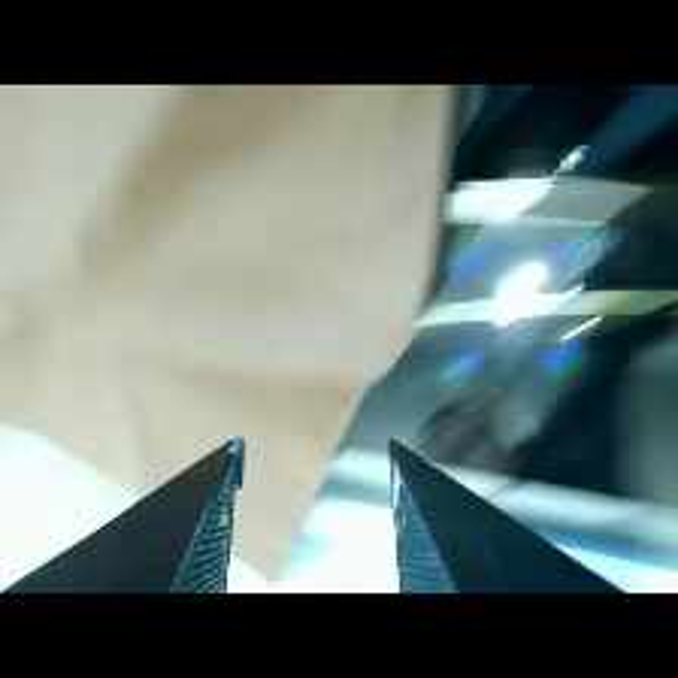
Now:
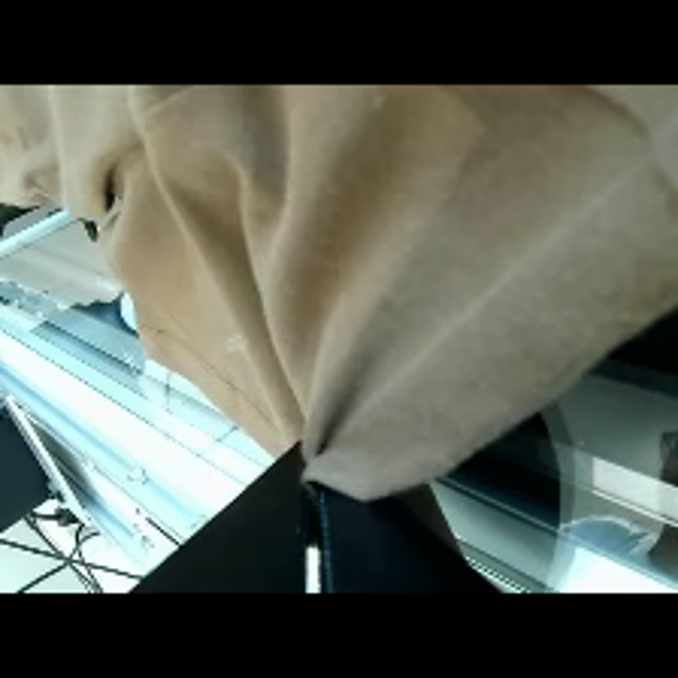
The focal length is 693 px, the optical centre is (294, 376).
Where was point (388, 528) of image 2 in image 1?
on the gripper
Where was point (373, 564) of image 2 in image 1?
on the gripper
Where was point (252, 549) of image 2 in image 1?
on the gripper
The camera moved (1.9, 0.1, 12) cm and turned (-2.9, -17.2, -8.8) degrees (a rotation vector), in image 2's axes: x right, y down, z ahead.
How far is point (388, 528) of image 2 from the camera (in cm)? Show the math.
In image 1: it moves with the camera, so can't triangulate
Depth ≈ 11.4 cm
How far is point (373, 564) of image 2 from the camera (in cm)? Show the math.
In image 1: it moves with the camera, so can't triangulate
Depth ≈ 10.5 cm
